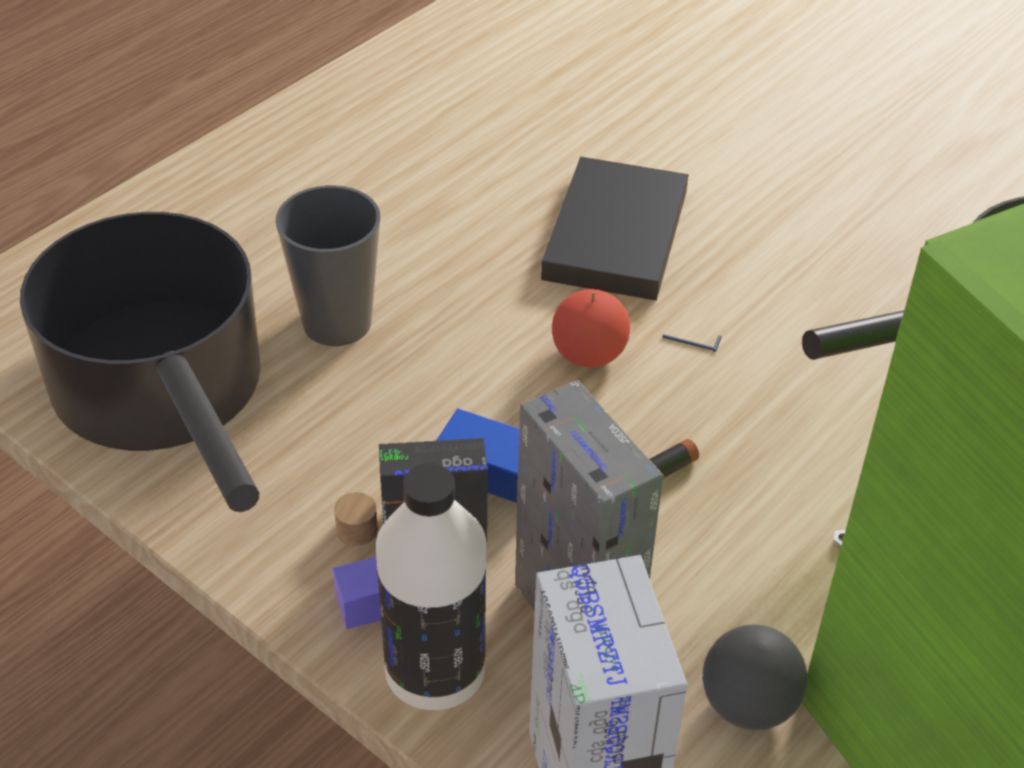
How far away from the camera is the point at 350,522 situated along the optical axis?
3.569ft

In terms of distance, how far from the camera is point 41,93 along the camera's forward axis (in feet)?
9.20

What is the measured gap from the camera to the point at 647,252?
130.0 cm

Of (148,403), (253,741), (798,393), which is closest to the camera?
(148,403)

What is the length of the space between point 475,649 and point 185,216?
441 millimetres

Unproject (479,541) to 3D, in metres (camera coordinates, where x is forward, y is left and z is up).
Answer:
(0.933, 0.020, -0.095)

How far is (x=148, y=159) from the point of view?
2671mm

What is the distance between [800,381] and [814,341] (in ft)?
0.47

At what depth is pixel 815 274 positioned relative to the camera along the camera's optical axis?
51.89 inches

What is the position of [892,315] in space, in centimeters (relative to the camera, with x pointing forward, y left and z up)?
(111.7, -27.5, 4.9)

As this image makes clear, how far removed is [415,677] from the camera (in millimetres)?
985

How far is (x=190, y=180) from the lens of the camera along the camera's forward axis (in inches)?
54.88

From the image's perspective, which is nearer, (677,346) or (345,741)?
(677,346)

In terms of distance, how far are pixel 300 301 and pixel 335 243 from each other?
0.06 metres

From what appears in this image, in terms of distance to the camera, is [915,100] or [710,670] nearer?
[710,670]

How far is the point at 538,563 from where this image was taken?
1.02 meters

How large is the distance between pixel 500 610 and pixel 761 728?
0.20 m

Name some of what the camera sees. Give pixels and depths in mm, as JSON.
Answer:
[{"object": "hex key", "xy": [694, 343], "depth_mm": 1252}, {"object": "bottle", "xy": [432, 593], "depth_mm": 920}]
